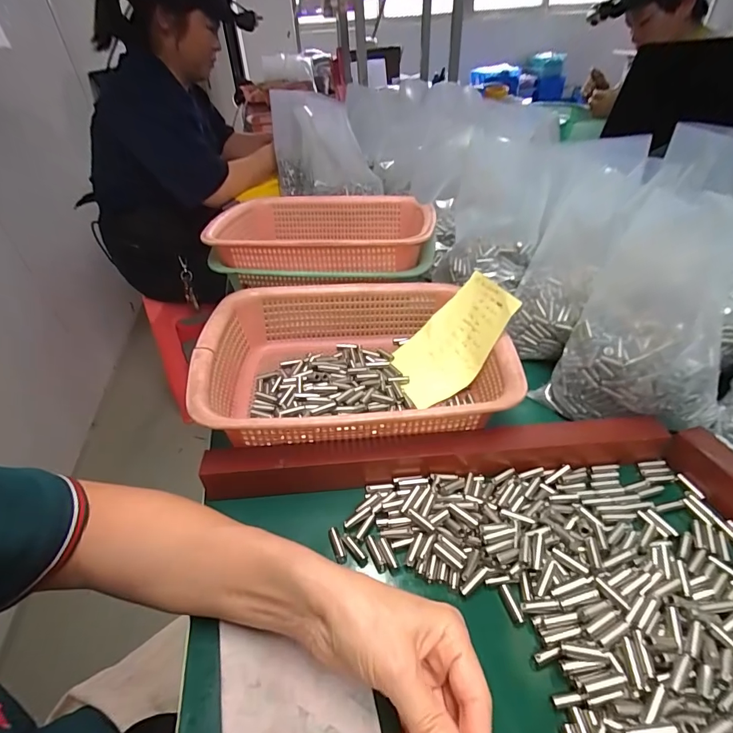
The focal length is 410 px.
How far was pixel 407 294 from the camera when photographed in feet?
1.633

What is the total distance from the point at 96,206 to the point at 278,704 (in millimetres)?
1206

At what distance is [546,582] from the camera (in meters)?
0.286

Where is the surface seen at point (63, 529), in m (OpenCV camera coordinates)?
(-0.197, 0.106, 0.269)

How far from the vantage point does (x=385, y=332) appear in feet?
1.716

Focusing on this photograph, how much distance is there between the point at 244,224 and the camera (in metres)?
0.645

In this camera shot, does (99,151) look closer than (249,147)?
Yes

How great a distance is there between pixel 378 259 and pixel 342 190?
24.1cm

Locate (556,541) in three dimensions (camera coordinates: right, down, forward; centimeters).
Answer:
(13.8, 12.7, 30.1)

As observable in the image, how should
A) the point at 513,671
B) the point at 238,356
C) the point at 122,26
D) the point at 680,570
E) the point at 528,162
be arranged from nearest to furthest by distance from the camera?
the point at 513,671 → the point at 680,570 → the point at 238,356 → the point at 528,162 → the point at 122,26

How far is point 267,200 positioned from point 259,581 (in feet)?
1.855

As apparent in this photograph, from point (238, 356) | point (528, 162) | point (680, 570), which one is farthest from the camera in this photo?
point (528, 162)

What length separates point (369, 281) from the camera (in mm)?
508

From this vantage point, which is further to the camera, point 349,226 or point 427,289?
point 349,226

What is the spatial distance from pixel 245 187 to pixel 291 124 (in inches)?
13.92

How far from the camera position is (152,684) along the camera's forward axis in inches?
16.43

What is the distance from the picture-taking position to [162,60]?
2.922ft

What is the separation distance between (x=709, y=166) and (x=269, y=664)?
58.1cm

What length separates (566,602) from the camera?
0.273 meters

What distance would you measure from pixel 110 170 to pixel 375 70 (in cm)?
101.2

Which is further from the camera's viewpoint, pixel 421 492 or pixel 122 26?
pixel 122 26

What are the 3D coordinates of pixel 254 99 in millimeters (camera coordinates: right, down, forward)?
(-561, -1331, 2066)

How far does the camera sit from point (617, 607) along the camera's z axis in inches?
10.57
